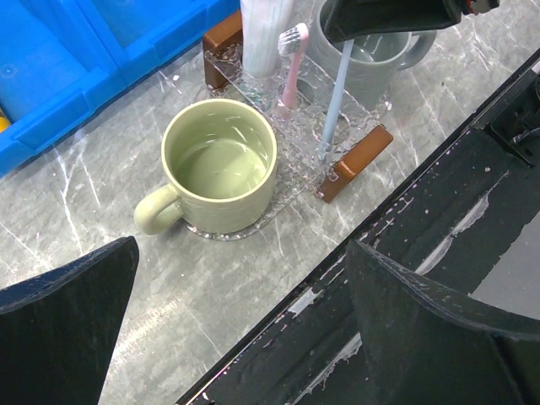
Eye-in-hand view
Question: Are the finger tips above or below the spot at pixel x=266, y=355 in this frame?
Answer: above

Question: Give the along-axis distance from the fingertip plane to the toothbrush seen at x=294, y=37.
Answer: 0.127 m

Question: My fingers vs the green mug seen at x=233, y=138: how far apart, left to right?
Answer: left 0.018 m

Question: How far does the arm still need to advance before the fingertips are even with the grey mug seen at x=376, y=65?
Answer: 0.222 m

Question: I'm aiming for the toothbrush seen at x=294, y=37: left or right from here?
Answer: right

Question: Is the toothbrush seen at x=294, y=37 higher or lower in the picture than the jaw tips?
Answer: higher

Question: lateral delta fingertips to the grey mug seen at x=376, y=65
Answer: right 0.112 m

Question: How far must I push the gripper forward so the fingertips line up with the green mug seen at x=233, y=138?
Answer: 0.193 m

